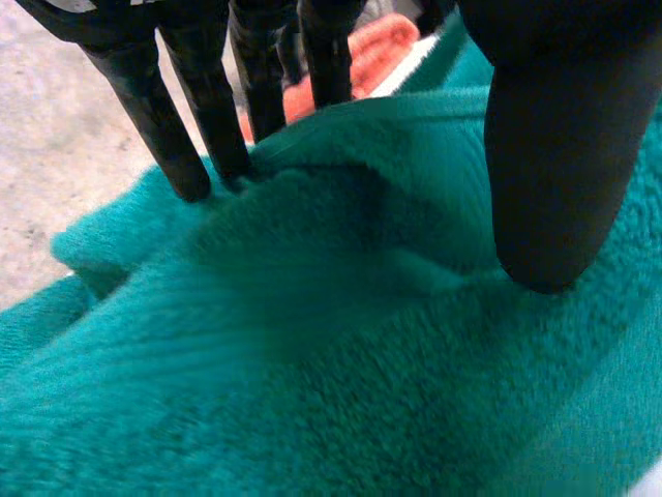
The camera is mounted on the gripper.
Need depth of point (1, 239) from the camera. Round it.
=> 22 inches.
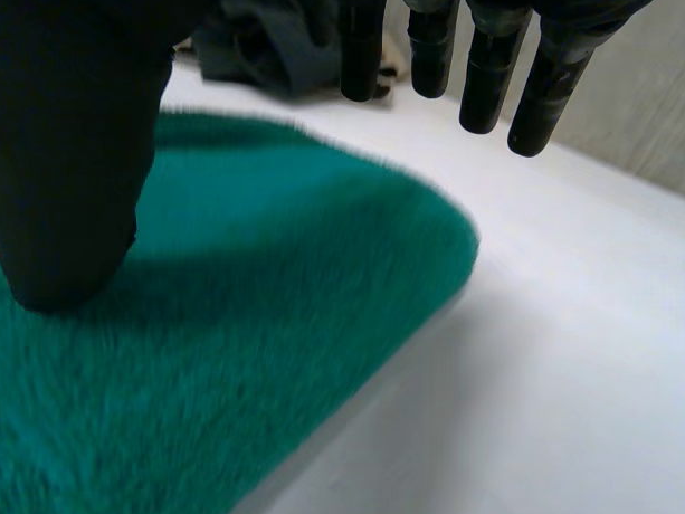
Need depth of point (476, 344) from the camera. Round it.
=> 8 inches.
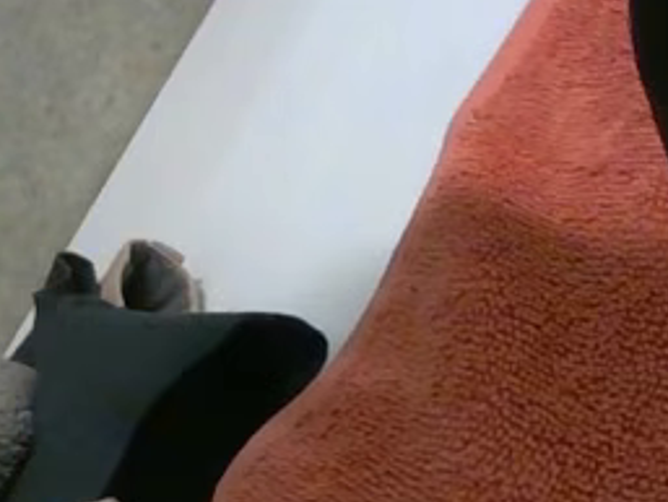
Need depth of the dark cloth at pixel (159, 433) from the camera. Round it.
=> 9 inches.
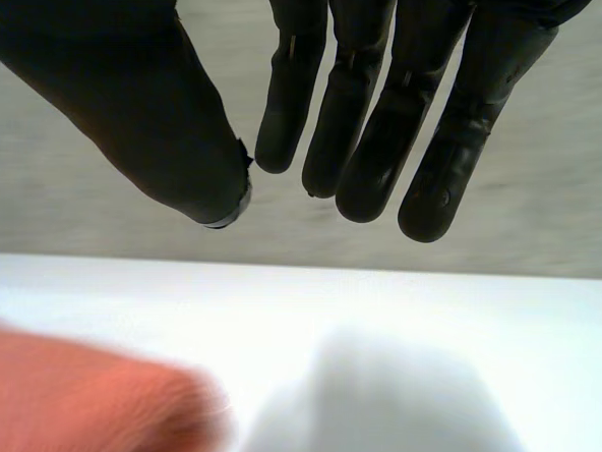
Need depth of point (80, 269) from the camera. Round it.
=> 19 inches.
